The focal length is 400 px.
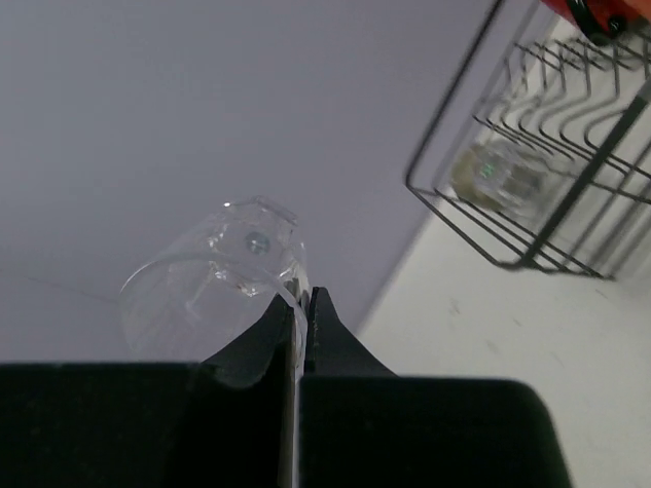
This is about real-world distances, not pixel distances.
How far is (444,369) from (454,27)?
0.427 m

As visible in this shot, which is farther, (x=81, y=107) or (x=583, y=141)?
(x=81, y=107)

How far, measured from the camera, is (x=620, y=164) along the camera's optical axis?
0.350 m

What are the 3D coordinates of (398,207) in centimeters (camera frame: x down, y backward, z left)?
(-5.7, -62.0, -11.2)

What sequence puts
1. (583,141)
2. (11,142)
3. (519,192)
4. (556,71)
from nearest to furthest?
1. (519,192)
2. (583,141)
3. (556,71)
4. (11,142)

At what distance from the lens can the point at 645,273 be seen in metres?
0.298

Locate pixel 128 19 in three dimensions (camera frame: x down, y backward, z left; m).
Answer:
(-0.264, -0.467, 0.231)

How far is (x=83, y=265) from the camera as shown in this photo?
0.608 m

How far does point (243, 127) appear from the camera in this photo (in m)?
0.540

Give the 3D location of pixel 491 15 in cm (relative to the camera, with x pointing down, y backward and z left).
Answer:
(-24.4, -43.0, -17.7)

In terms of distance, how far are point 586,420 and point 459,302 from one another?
0.207 metres

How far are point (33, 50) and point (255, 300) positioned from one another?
0.522 metres

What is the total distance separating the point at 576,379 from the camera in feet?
1.042

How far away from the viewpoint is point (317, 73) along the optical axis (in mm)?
519

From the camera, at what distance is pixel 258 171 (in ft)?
1.870

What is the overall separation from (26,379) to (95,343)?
0.633 m

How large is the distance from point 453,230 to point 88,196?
20.21 inches

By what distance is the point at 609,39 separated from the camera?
1.139ft

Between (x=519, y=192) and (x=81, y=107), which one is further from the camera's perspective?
(x=81, y=107)

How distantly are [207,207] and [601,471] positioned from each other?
20.59 inches

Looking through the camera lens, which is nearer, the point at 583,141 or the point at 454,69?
the point at 583,141

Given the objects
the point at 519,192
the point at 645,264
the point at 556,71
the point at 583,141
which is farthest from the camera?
the point at 556,71

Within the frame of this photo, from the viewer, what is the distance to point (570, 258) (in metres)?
0.362
